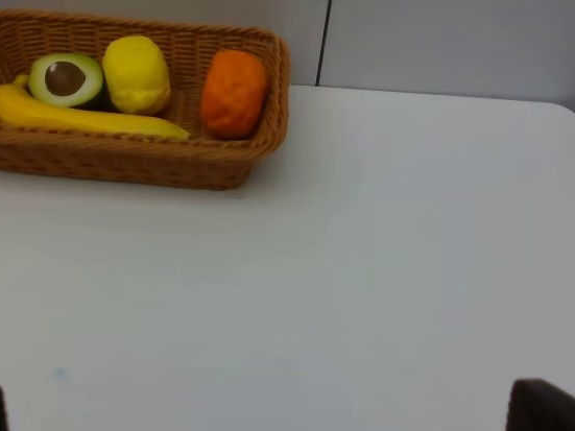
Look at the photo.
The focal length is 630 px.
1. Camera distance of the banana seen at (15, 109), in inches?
About 21.4 in
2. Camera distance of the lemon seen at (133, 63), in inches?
About 21.7 in
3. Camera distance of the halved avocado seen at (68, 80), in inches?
About 22.0 in
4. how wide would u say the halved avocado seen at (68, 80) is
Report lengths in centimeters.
About 6.9 cm
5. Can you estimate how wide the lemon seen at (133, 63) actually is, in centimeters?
About 5.5 cm
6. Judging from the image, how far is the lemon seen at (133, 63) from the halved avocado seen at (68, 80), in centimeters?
About 6.0 cm
